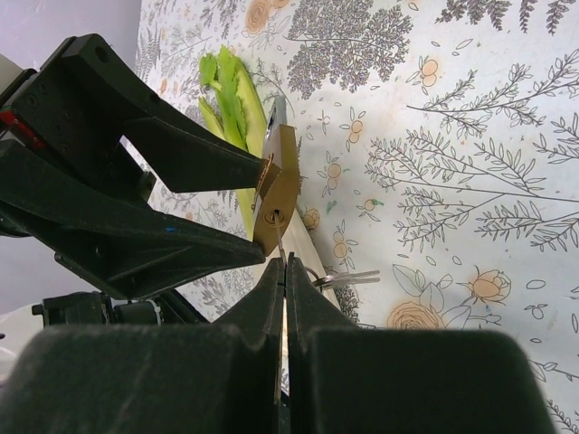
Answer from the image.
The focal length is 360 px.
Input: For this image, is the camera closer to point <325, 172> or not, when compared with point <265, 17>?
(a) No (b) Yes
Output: (b) Yes
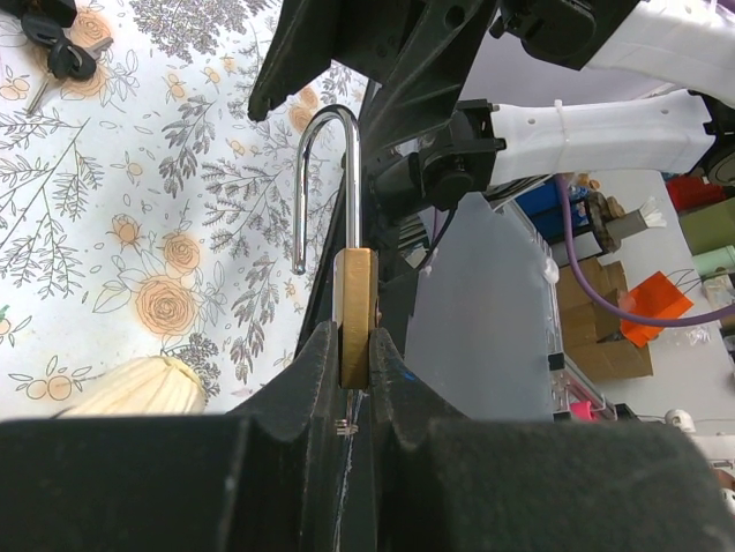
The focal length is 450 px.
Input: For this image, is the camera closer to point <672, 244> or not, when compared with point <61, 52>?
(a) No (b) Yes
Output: (a) No
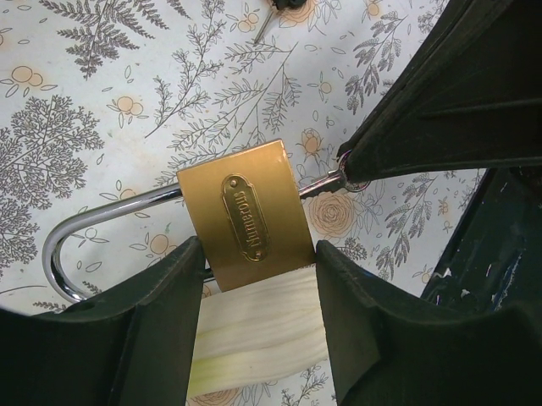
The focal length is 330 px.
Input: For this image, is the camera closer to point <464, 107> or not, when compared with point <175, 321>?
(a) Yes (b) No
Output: (b) No
